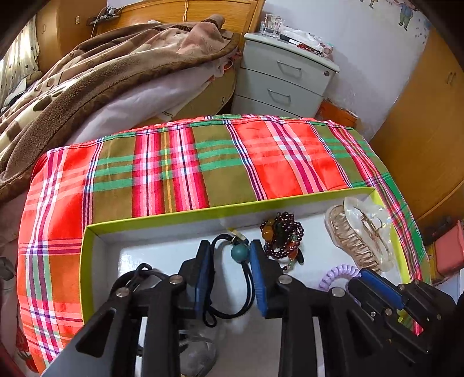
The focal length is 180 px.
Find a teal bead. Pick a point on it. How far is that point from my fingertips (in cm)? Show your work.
Where the fingertips would meet: at (229, 245), depth: about 13.1 cm
Teal bead: at (239, 253), depth: about 12.1 cm
Forward = object depth - fingertip depth = 12.1 - 13.1 = -1.0 cm
Right of the fingertips: about 0.7 cm
Down from the fingertips: about 0.3 cm
Distance = sqrt(forward^2 + right^2 + down^2) = sqrt((-1.0)^2 + 0.7^2 + 0.3^2) = 1.3 cm
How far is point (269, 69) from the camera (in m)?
0.573
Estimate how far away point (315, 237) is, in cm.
14.6
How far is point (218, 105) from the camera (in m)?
0.657
